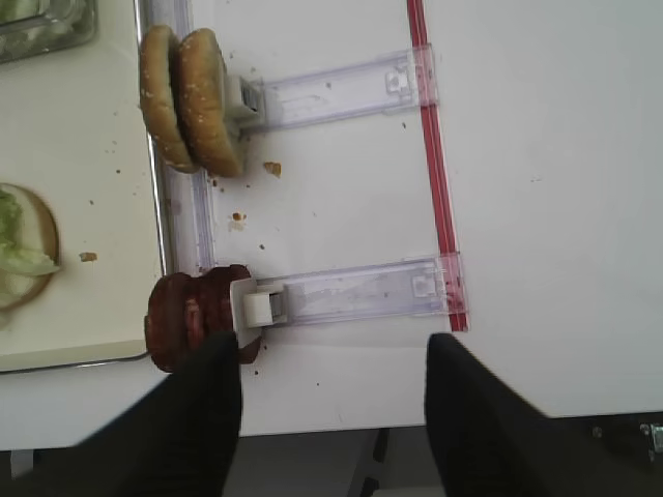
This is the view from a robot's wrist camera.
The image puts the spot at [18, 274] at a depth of 36 cm.
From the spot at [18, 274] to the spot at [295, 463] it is 24 cm.
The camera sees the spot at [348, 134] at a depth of 34 cm.
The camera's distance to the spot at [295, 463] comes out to 38 cm.
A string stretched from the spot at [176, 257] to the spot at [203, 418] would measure 28 cm.
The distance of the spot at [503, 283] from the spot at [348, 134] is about 14 cm.
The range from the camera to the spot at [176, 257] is 36 cm.
